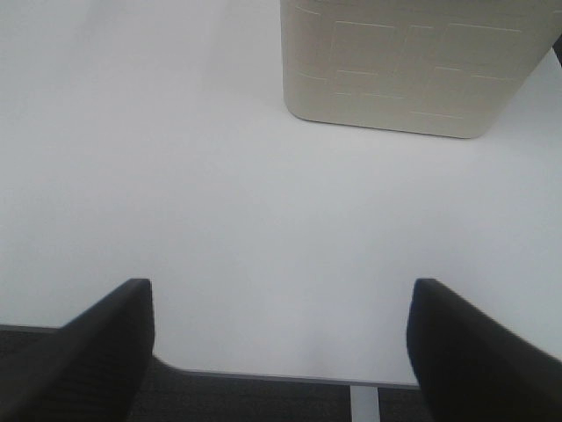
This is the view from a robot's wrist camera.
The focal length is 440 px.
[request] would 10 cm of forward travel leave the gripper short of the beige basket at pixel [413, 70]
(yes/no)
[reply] yes
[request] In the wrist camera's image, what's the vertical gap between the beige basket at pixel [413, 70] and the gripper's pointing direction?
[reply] Nudge it 4.4 cm up.
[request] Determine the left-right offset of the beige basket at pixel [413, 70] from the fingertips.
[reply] Estimate: 9.7 cm to the right.
